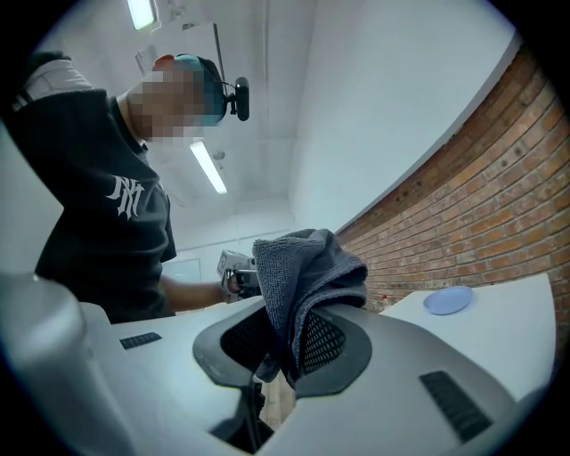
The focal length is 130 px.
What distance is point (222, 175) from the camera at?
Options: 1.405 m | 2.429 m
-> 2.429 m
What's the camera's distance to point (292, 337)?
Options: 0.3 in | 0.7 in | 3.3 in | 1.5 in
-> 3.3 in
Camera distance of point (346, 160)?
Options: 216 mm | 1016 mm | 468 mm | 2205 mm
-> 1016 mm
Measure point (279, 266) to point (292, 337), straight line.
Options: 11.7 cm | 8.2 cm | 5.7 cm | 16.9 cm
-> 5.7 cm
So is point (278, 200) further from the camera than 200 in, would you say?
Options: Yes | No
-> No
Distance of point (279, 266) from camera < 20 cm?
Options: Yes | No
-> Yes
